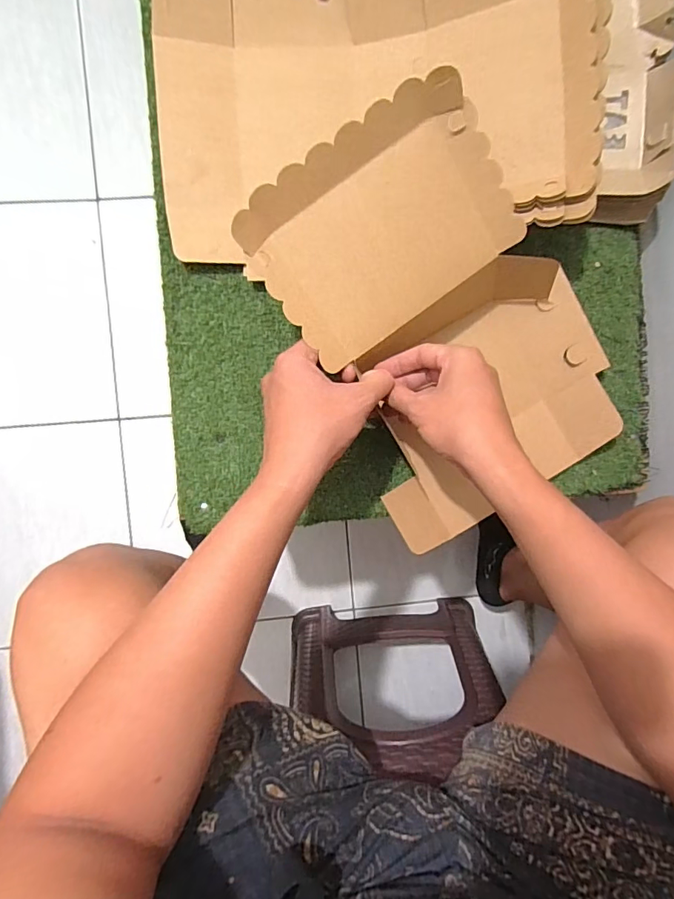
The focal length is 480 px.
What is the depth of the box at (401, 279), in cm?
44.7
